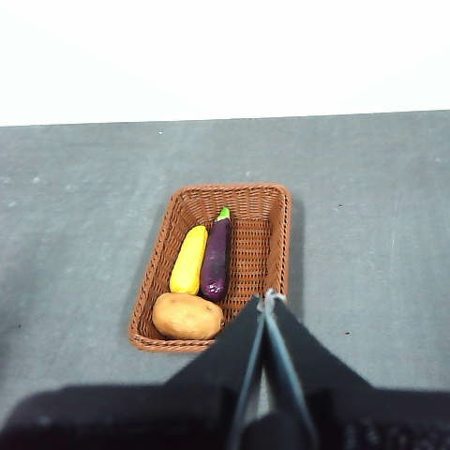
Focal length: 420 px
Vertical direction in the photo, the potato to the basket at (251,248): up.
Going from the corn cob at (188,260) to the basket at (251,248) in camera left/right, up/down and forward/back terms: 8.4 cm to the right, 1.2 cm up and 6.7 cm forward.
